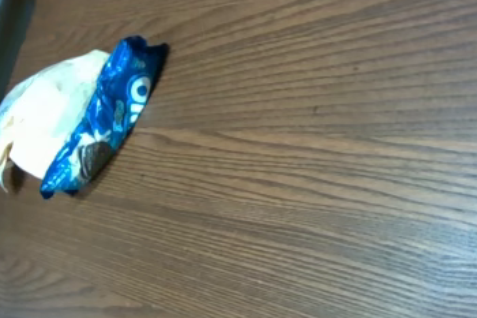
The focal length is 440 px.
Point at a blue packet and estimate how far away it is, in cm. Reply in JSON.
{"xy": [130, 70], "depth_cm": 41.6}
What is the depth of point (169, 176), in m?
0.414
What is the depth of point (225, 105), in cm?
39.1
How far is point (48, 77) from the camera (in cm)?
48.3
